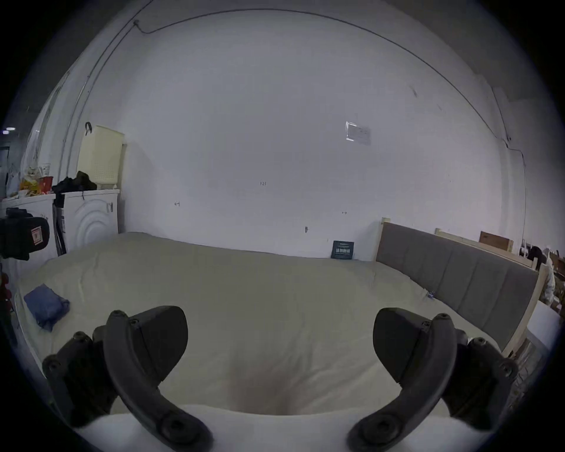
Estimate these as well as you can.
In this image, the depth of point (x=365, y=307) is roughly 0.545 metres.
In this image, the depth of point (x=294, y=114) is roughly 1.034 metres.
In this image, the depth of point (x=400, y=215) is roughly 1.195 metres.
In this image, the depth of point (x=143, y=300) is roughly 0.391 metres.
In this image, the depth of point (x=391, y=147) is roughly 1.103 metres.
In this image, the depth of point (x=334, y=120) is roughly 1.054 metres.
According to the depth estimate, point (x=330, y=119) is 1.052 metres from the camera.
